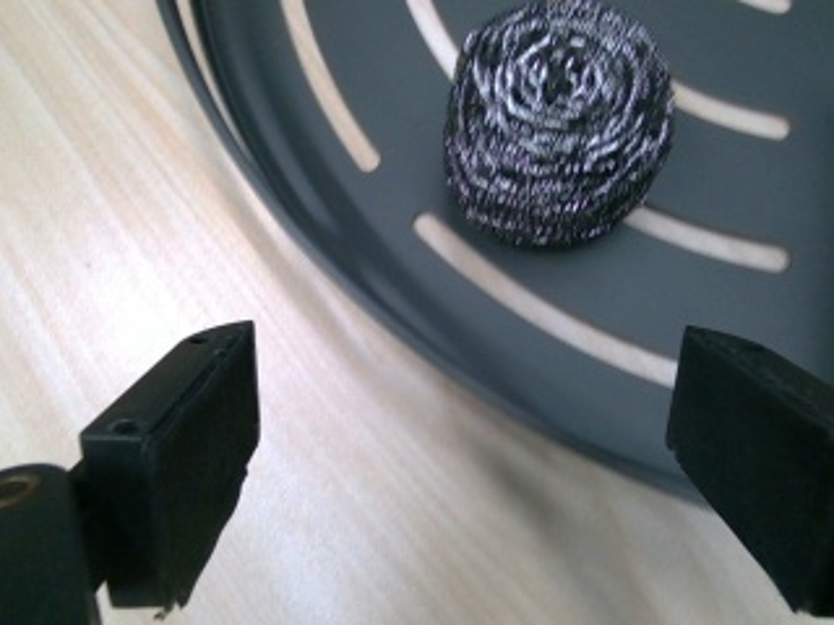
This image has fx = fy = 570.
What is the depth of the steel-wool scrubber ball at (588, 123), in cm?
13.8
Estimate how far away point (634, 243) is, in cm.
16.5
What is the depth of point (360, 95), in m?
0.181
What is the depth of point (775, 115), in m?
0.165
